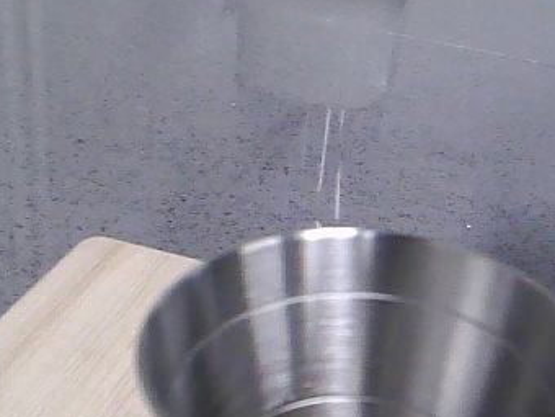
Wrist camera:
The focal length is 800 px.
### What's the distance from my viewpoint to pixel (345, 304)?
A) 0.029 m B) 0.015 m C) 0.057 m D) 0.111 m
D) 0.111 m

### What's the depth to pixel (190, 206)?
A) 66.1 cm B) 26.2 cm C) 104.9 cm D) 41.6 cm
D) 41.6 cm

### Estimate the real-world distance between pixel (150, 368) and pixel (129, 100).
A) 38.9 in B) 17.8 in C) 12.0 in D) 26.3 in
B) 17.8 in

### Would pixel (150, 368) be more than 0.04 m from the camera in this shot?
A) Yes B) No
A) Yes

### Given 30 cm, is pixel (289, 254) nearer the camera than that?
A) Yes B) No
A) Yes

